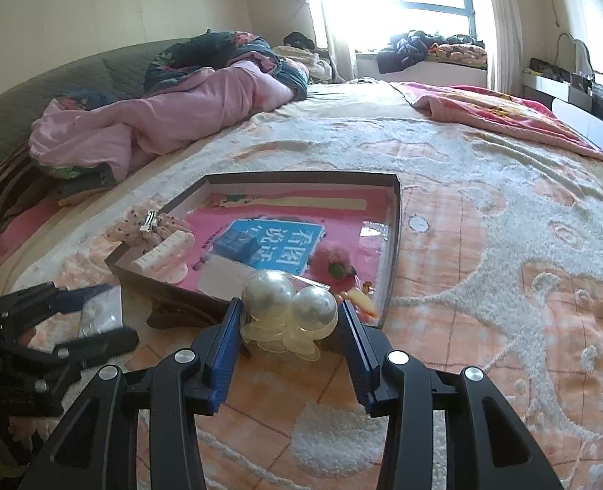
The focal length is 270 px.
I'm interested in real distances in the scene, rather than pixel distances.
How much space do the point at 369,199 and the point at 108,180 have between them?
0.69 metres

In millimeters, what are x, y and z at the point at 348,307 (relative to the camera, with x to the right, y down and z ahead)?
(20, 27, 109)

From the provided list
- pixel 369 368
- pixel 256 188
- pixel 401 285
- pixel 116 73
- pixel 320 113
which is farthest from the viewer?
pixel 116 73

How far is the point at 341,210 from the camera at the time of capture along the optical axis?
12.79 inches

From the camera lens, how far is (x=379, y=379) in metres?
0.07

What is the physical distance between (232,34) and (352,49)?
156.3cm

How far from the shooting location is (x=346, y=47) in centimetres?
198.6

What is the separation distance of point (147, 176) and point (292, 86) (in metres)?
0.80

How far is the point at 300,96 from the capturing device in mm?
1089

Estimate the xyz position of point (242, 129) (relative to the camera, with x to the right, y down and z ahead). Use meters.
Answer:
(-0.173, -0.339, 0.715)

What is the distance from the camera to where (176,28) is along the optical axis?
135.7cm

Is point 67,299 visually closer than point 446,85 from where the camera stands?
Yes

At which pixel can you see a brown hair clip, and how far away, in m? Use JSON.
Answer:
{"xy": [177, 317], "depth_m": 0.197}

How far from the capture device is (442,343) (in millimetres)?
168

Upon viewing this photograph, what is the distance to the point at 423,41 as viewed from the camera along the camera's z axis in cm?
184.5

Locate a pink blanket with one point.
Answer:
(496, 113)

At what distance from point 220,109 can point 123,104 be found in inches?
12.49

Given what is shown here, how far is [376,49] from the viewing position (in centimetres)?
215.5

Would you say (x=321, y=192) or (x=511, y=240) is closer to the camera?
(x=511, y=240)
